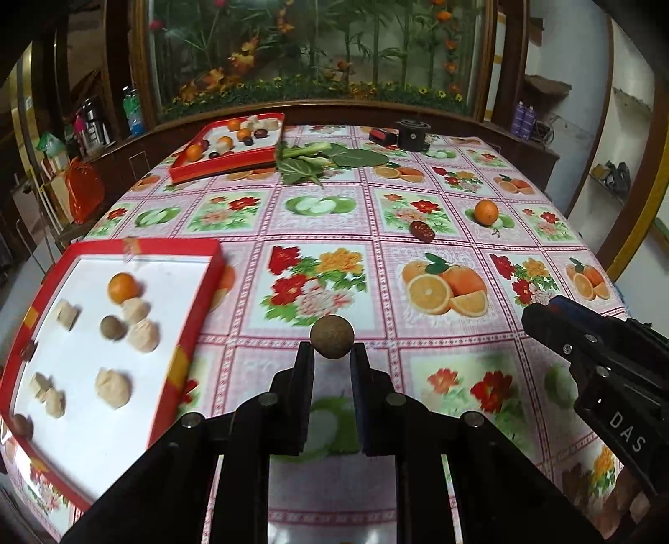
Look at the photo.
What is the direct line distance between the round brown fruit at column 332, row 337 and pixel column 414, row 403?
5.2 centimetres.
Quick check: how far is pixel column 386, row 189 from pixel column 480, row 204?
13.4 centimetres.
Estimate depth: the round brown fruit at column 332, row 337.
11.8 centimetres.
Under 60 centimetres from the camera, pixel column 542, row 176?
No.
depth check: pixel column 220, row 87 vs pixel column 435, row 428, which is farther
Pixel column 220, row 87.
